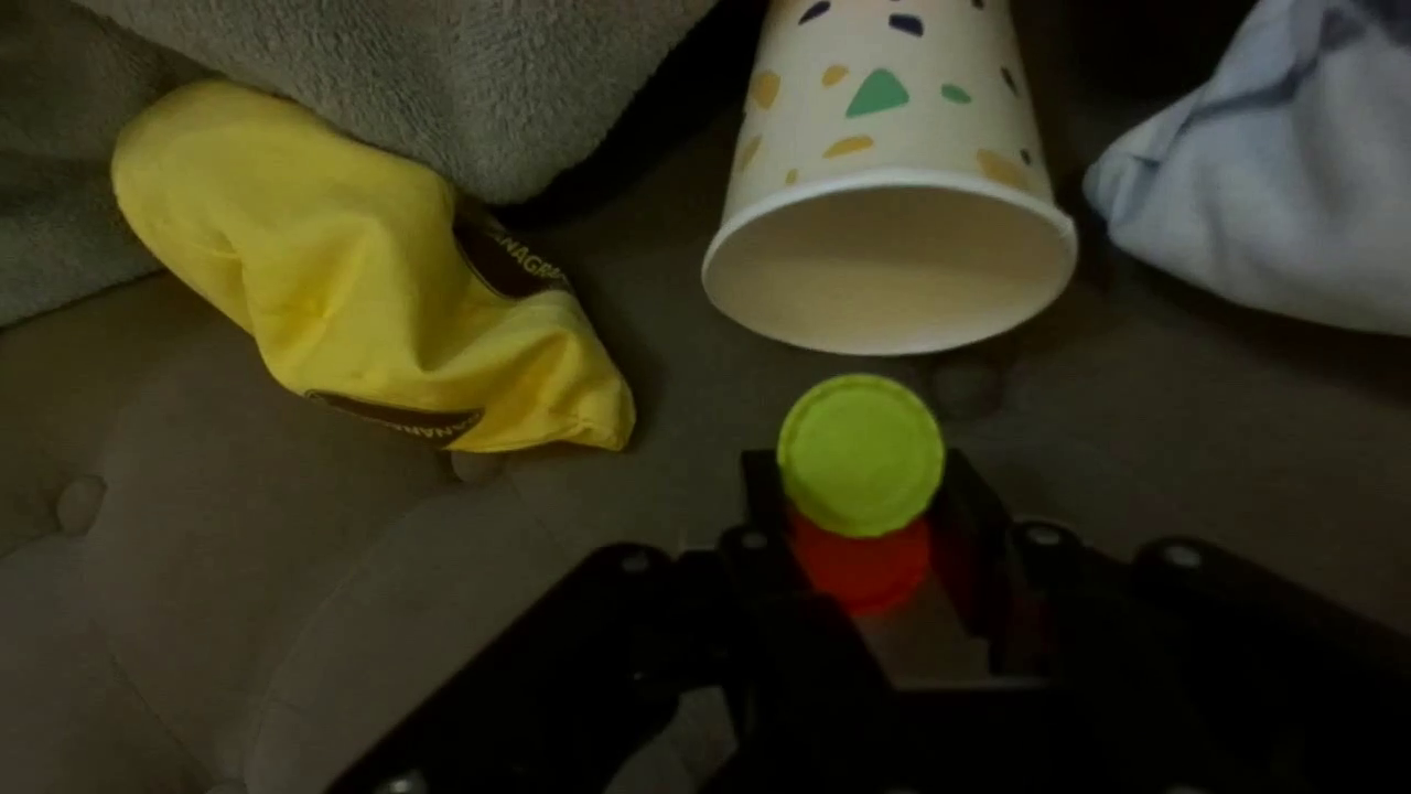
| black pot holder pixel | Not found |
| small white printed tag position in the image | Can't see any small white printed tag |
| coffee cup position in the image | (881, 122) |
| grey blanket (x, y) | (475, 65) |
